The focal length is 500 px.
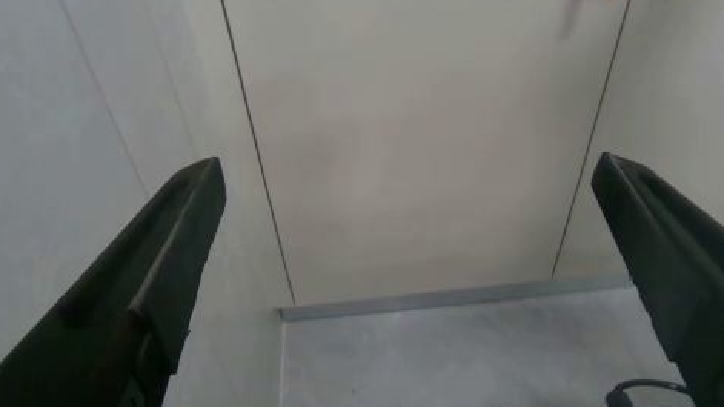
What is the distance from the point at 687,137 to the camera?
0.595 m

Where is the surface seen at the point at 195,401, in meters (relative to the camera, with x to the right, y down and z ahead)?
(-0.136, 0.163, 0.415)

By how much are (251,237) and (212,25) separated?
0.280 meters

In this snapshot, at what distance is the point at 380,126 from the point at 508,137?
0.501 feet

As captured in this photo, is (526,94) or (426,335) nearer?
(526,94)

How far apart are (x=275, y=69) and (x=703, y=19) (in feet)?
1.444

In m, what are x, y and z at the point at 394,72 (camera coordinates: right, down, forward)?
(0.034, -0.135, 0.513)

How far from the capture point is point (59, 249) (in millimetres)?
222

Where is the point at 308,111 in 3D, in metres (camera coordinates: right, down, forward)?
(-0.058, -0.101, 0.546)

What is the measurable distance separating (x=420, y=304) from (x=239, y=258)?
0.367 meters

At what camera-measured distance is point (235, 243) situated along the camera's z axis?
58.6 cm

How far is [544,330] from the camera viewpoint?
815mm

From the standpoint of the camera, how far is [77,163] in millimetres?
237

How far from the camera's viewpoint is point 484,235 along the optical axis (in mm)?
710

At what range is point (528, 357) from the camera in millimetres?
789

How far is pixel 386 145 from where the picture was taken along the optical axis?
0.578 metres

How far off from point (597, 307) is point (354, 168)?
518 mm

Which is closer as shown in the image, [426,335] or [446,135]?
[446,135]

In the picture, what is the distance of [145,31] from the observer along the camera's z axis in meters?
0.338

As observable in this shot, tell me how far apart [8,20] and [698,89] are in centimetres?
63.2
